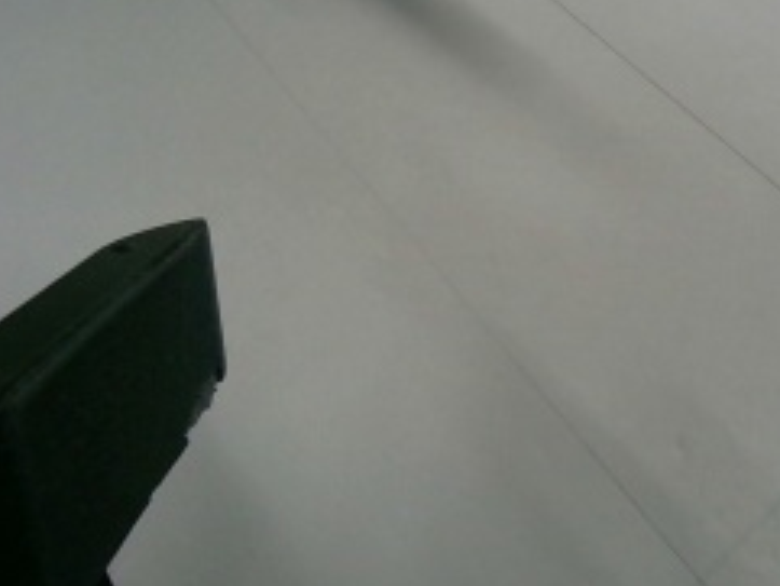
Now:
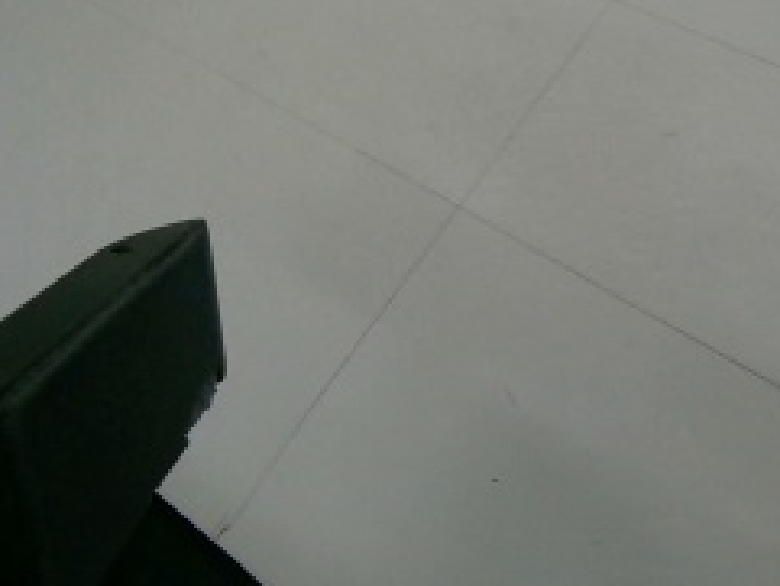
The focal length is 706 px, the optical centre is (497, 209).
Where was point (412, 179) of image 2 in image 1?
[642, 507]
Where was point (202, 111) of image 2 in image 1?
[403, 310]
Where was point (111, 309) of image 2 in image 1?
on the gripper
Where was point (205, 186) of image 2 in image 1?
[386, 418]
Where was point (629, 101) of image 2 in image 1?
out of view
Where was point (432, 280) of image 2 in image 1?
out of view
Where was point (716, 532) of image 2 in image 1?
out of view
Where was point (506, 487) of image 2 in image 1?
out of view
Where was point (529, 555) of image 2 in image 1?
out of view
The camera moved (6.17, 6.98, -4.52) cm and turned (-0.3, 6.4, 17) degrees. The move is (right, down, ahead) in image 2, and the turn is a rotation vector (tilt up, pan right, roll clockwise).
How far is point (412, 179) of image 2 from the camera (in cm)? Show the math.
Match in image 1: (642, 507)
Lens distortion: small
With the camera's turn undone = (642, 507) rotated by (0.3, -6.4, -17) degrees = (640, 453)
Shift in y = 453 - 179 = 274 px
Pixels from centre = 453 - 209 = 244 px
Depth = (focal length * move down - pixels from centre * move ahead) / shift = (706 * 6.98 - 244 * (-4.52)) / 274 = (4927.88 - (-1102.88)) / 274 = 6030.76 / 274 = 22.0 cm
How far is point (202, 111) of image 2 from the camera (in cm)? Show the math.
Match in image 1: (403, 310)
Lens distortion: small
With the camera's turn undone = (403, 310) rotated by (0.3, -6.4, -17) degrees = (357, 343)
Shift in y = 343 - 111 = 232 px
Pixels from centre = 343 - 209 = 134 px
Depth = (focal length * move down - pixels from centre * move ahead) / shift = (706 * 6.98 - 134 * (-4.52)) / 232 = (4927.88 - (-605.68)) / 232 = 5533.56 / 232 = 23.9 cm
